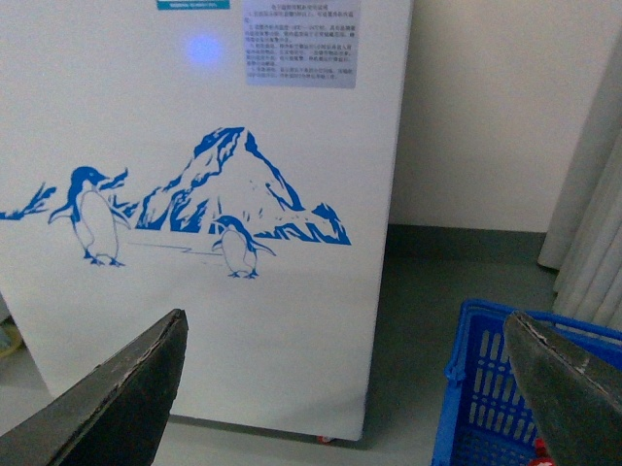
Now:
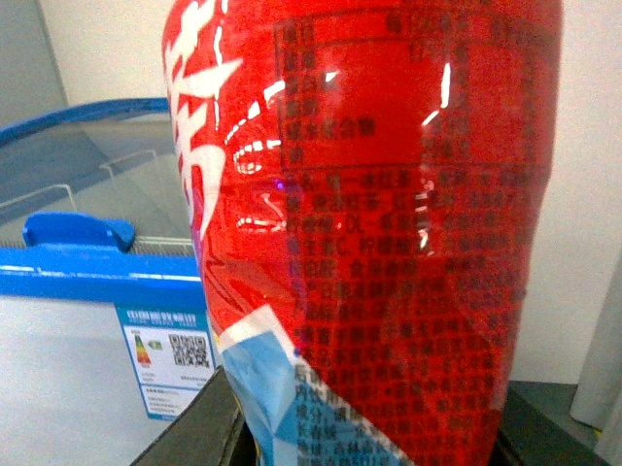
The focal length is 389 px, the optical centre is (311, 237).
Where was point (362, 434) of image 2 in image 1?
out of view
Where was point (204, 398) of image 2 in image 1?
on the gripper
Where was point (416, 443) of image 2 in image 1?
out of view
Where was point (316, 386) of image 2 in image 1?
out of view
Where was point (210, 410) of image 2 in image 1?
on the gripper
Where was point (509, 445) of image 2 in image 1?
on the gripper
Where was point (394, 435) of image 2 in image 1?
out of view
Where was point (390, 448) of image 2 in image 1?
out of view
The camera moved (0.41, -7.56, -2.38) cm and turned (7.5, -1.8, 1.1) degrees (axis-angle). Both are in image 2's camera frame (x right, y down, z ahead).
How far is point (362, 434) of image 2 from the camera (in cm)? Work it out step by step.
Same point in image 1: out of view, so can't triangulate
Estimated depth ≈ 6.0 cm
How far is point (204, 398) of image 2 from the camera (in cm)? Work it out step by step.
Same point in image 1: it moves with the camera, so can't triangulate
Estimated depth ≈ 7.0 cm
